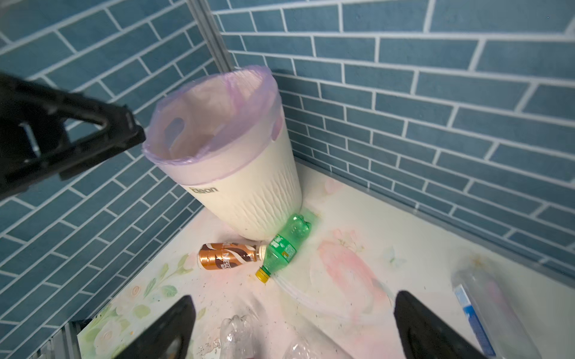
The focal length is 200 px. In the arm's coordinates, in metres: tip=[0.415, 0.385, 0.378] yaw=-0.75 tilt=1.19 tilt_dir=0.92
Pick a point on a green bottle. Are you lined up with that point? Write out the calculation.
Green bottle: pixel (282, 248)
Going straight down, the gripper lands at: (338, 355)
Offset right in the picture ≈ -0.091 m
Offset up in the picture ≈ 0.172 m
Picture right, in the arm's axes = (cos(yaw), sin(yaw)) = (cos(-0.75), sin(-0.75)) = (0.732, -0.682)
Picture up, in the arm's axes = (-sin(yaw), cos(yaw)) = (0.682, 0.732)
Move = offset right * picture right + offset up * picture up = -0.091 * (0.732, -0.682) + 0.172 * (0.682, 0.732) = (0.051, 0.188) m
Target = tip + move = (0.415, 0.385) + (0.051, 0.188) = (0.466, 0.573) m
Length of the move = sqrt(0.051^2 + 0.188^2) = 0.195 m
Lined up (within 0.02 m)? 0.195 >= 0.02, so no
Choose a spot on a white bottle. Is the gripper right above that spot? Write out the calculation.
White bottle: pixel (504, 339)
Going straight down, the gripper lands at: (338, 355)
Offset right in the picture ≈ 0.242 m
Offset up in the picture ≈ 0.010 m
Picture right, in the arm's axes = (cos(yaw), sin(yaw)) = (cos(-0.75), sin(-0.75)) = (0.732, -0.682)
Picture up, in the arm's axes = (-sin(yaw), cos(yaw)) = (0.682, 0.732)
Move = offset right * picture right + offset up * picture up = 0.242 * (0.732, -0.682) + 0.010 * (0.682, 0.732) = (0.184, -0.158) m
Target = tip + move = (0.415, 0.385) + (0.184, -0.158) = (0.599, 0.227) m
Length of the move = sqrt(0.184^2 + (-0.158)^2) = 0.243 m
Lined up (within 0.02 m)? 0.243 >= 0.02, so no
